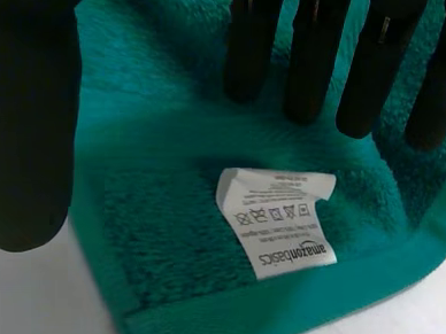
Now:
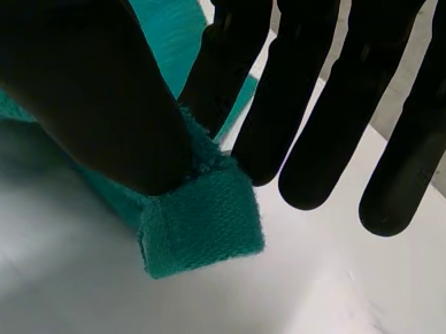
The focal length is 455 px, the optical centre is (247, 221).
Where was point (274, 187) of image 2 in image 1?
hidden
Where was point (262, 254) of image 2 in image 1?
hidden
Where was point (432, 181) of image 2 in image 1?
out of view
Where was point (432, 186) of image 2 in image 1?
out of view
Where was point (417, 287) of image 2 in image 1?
out of view
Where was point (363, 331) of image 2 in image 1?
out of view
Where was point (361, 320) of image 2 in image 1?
out of view
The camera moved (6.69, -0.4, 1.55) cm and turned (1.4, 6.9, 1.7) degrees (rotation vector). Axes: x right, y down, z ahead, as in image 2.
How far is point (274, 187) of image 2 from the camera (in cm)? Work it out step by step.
Same point in image 1: hidden, so can't triangulate
Depth ≈ 31.4 cm
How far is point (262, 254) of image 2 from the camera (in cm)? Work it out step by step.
Same point in image 1: hidden, so can't triangulate
Depth ≈ 25.4 cm
